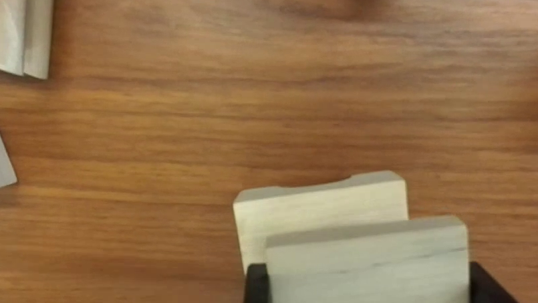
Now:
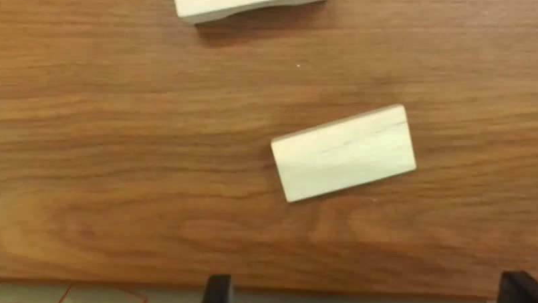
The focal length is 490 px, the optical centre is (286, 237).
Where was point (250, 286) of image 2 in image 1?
out of view
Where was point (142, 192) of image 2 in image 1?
out of view
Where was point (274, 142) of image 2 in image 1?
out of view
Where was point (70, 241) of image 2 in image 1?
out of view
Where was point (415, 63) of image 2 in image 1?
hidden
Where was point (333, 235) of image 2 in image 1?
out of view
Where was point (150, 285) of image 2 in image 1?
out of view
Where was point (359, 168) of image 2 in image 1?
out of view
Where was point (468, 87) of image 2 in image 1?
out of view
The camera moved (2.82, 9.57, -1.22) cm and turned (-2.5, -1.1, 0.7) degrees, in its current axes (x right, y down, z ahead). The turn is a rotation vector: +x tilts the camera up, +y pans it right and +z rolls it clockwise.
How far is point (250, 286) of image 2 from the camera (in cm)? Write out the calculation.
Same point in image 1: out of view, so can't triangulate
Depth ≈ 26.9 cm
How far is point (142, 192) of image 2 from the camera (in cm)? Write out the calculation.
Same point in image 1: out of view, so can't triangulate
Depth ≈ 25.5 cm
